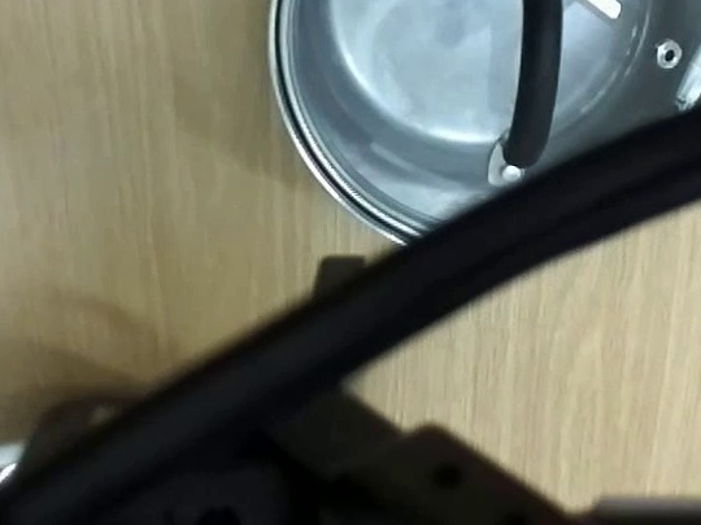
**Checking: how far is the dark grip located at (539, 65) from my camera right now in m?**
0.285

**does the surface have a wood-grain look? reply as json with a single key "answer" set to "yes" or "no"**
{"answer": "yes"}

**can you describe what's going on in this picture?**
a shiny round metal pot with a black handle part sits on a light wood-grain surface, cut off by the top and right edges. a blurry black cable or tube runs diagonally across the view, with dark gripper parts along the bottom. a bit of something silver also peeks in at the lower left edge.

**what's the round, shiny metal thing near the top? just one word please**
pot

